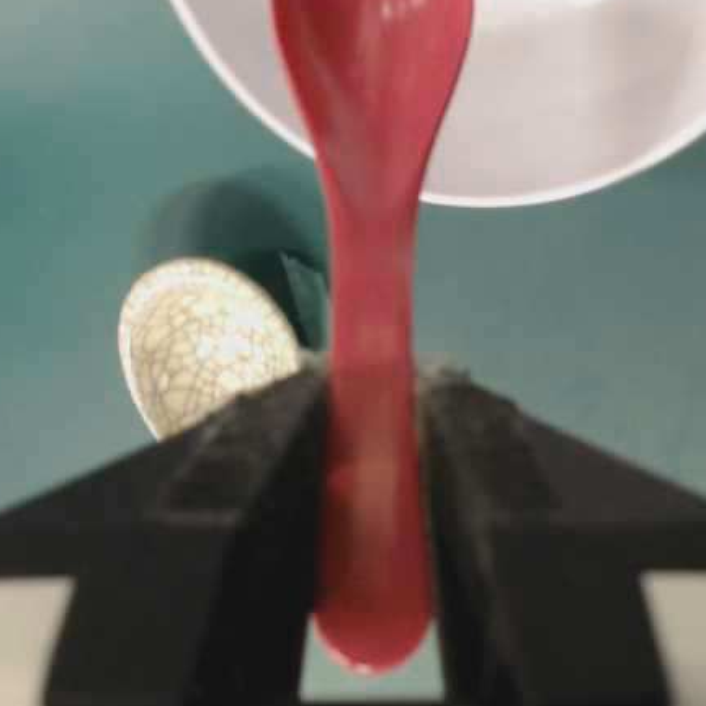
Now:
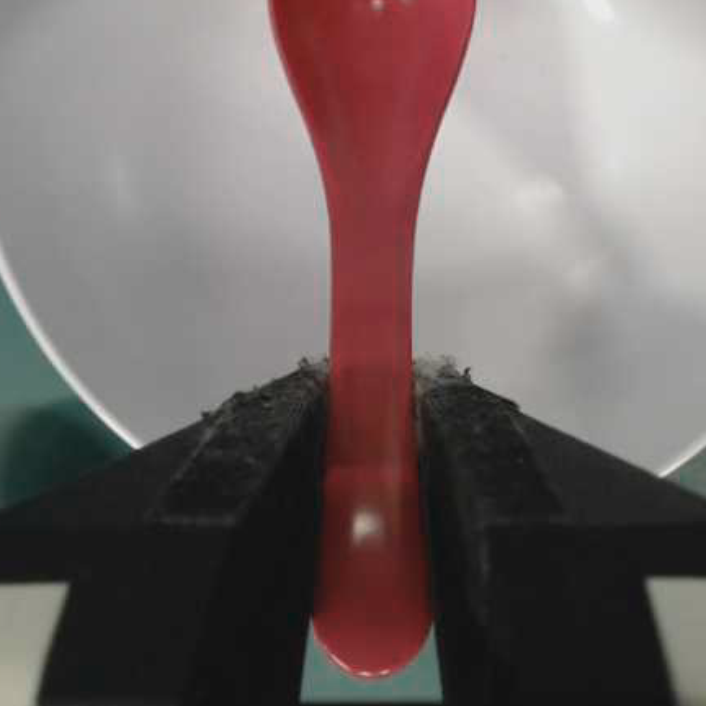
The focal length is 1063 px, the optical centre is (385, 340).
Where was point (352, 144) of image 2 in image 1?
moved
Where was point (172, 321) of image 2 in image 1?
hidden
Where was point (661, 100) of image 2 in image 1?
out of view
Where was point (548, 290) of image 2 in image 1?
out of view
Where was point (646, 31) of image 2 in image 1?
out of view
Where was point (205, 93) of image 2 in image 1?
out of view
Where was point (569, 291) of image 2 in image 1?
out of view
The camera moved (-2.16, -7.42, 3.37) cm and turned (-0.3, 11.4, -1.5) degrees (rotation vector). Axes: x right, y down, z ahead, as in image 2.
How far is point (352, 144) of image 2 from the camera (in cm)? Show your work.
Same point in image 1: it moved, so can't triangulate
Estimated depth ≈ 16.1 cm
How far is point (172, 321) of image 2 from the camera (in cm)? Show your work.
Same point in image 1: hidden, so can't triangulate
Estimated depth ≈ 22.1 cm
